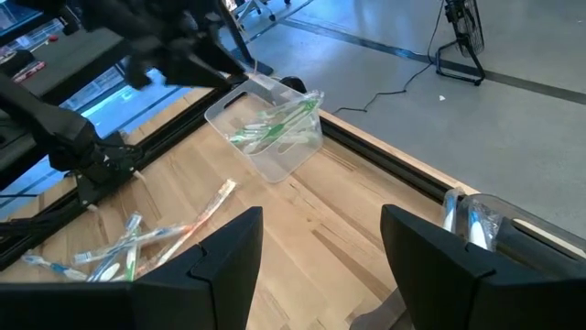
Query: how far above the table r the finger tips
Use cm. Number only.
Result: 26.4
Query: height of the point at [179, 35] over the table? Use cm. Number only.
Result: 24.3
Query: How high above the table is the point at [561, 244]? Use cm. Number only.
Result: 6.5
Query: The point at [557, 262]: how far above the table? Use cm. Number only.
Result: 3.9
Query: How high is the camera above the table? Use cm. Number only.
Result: 35.7
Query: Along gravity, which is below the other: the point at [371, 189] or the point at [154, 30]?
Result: point at [371, 189]
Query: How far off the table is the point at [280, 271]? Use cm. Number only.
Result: 0.0
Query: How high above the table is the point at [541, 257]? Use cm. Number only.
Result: 3.3
